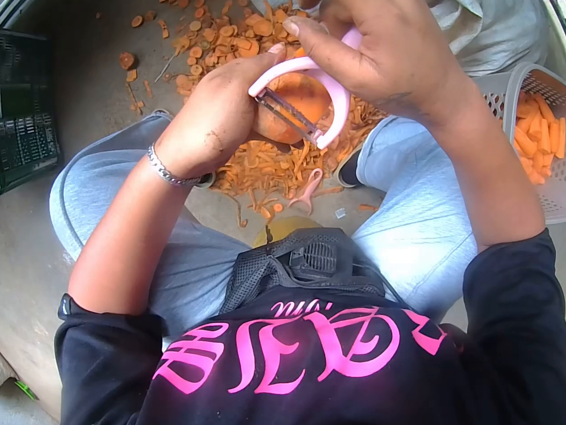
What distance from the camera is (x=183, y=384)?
0.546 feet

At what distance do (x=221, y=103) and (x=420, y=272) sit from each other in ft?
1.040

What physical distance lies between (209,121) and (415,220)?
297 millimetres

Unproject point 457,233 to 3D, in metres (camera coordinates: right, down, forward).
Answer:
(0.222, 0.027, 0.299)

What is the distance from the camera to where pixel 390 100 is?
0.467 ft

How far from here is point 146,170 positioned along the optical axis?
0.171 meters

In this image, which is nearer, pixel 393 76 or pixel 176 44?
pixel 393 76

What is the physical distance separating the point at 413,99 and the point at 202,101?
128 mm

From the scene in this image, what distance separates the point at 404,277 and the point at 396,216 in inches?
3.47

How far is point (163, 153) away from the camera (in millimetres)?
168

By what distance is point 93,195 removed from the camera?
10.36 inches

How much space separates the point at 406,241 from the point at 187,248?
285 mm

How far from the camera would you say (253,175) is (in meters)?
0.717

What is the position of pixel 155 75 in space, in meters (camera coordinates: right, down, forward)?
(-0.348, -0.371, 0.626)

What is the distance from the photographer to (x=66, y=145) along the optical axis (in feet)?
2.122

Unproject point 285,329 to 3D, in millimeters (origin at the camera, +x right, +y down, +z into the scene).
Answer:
(2, 98, 217)

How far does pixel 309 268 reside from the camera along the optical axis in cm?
31.0

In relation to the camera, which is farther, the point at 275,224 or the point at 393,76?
the point at 275,224

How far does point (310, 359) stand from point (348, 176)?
22.96 inches

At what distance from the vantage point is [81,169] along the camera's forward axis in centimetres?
26.7
